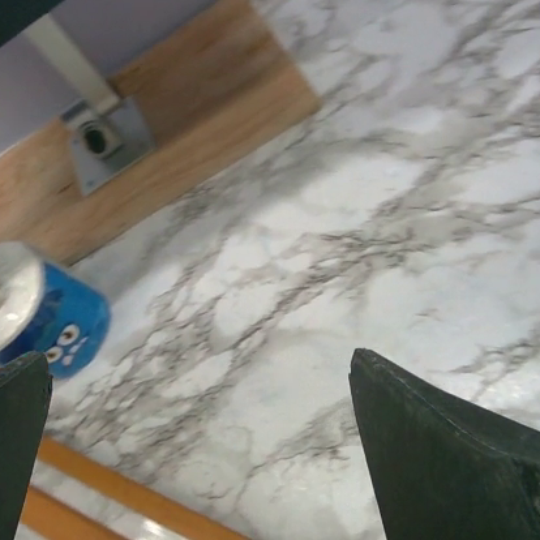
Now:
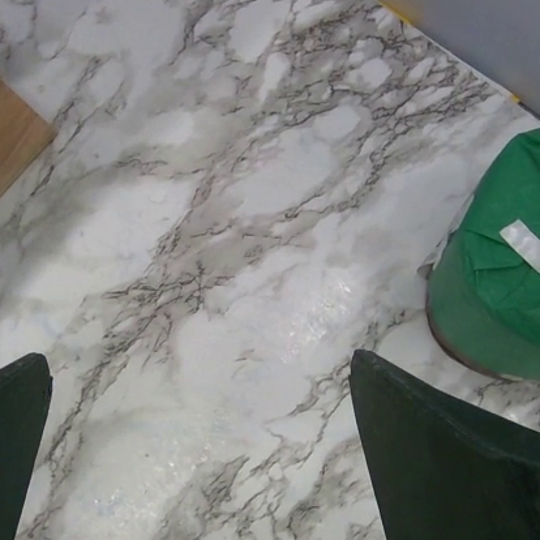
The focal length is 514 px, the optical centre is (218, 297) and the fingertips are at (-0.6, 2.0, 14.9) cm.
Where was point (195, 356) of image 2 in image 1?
[382, 302]
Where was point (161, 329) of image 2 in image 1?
[359, 273]
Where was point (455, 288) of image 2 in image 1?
out of view
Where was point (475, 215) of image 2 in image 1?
out of view
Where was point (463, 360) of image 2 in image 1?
out of view
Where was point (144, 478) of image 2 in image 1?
[306, 384]
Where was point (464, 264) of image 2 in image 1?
out of view
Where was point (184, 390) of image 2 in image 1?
[364, 326]
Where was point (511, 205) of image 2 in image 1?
out of view
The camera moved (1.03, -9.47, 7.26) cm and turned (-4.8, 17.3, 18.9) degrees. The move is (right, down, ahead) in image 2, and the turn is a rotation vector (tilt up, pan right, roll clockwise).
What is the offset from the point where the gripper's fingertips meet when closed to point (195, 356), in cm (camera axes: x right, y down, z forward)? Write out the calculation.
Same point in image 1: (382, 302)
Lens distortion: small
Corrected for the turn = (382, 302) rotated by (4.8, -17.3, -18.9) degrees = (211, 234)
Parallax in y = 234 - 356 = -122 px
Pixels from centre = 234 - 297 = -63 px
Depth = (focal length * move down - pixels from centre * move ahead) / parallax = (514 * (-9.47) - (-63) * 7.26) / (-122) = (-4867.58 - (-457.38)) / (-122) = -4410.2 / (-122) = 36.1 cm
Right of the camera = (x - centre x) * depth / focal length = (195 - 218) * 36.1 / 514 = -1.6 cm
Down from the camera = (y - centre y) * depth / focal length = (356 - 297) * 36.1 / 514 = 4.1 cm
From the fingertips = (right, down, depth) - fingertips = (-1.6, 4.1, 36.1) - (-0.6, 2.0, 14.9) = (-1.0, 2.1, 21.2) cm
Would the fingertips close on that exact spot? no
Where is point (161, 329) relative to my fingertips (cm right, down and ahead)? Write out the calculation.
Same point in image 1: (359, 273)
Lens distortion: small
Corrected for the turn = (359, 273) rotated by (4.8, -17.3, -18.9) degrees = (182, 213)
Parallax in y = 213 - 329 = -116 px
Pixels from centre = 213 - 297 = -84 px
Depth = (focal length * move down - pixels from centre * move ahead) / parallax = (514 * (-9.47) - (-84) * 7.26) / (-116) = (-4867.58 - (-609.84)) / (-116) = -4257.74 / (-116) = 36.7 cm
Right of the camera = (x - centre x) * depth / focal length = (161 - 218) * 36.7 / 514 = -4.1 cm
Down from the camera = (y - centre y) * depth / focal length = (329 - 297) * 36.7 / 514 = 2.3 cm
From the fingertips = (right, down, depth) - fingertips = (-4.1, 2.3, 36.7) - (-0.6, 2.0, 14.9) = (-3.5, 0.3, 21.8) cm
Would the fingertips close on that exact spot? no
